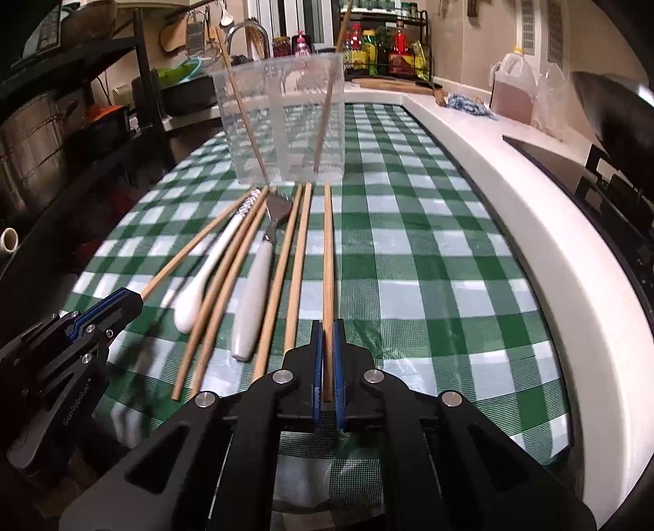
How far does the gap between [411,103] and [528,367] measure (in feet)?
1.991

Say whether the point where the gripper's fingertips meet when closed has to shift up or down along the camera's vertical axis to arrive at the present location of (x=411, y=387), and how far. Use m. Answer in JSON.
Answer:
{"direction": "down", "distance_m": 0.032}

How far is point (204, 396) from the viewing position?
6.6 centimetres

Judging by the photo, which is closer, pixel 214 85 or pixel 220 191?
pixel 214 85

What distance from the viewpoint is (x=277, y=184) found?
0.961 ft

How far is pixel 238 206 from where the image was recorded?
0.856ft

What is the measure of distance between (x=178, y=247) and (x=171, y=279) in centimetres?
4.5

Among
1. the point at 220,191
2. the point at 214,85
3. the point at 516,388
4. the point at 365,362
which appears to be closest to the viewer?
the point at 365,362

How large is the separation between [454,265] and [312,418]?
16.9 centimetres

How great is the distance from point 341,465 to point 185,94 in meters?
0.875

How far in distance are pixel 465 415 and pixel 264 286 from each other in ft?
0.481

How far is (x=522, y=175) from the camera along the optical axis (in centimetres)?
19.6

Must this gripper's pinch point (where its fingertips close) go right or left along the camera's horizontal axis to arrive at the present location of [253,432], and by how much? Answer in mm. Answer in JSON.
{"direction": "left", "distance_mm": 21}

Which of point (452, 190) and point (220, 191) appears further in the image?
point (220, 191)

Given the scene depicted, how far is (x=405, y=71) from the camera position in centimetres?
79.3

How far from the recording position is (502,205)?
19.5 cm

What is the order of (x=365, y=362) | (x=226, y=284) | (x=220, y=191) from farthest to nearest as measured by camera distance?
(x=220, y=191), (x=226, y=284), (x=365, y=362)

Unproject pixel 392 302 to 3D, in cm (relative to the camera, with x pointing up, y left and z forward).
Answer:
(-2.4, -4.4, 16.6)

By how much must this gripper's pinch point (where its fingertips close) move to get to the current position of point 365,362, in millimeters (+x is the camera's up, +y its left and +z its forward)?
(0, -14, -38)

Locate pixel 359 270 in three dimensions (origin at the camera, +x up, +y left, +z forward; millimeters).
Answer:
(-2, -25, 188)

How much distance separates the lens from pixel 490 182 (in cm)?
21.4

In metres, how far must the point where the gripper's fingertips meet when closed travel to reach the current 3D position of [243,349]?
0.053

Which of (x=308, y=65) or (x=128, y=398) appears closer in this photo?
(x=128, y=398)

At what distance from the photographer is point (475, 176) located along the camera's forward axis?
0.249 m

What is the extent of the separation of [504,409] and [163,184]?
50.0 centimetres

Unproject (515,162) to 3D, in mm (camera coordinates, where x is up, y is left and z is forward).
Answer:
(128, -228, 221)

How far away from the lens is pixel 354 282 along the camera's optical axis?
0.180 meters
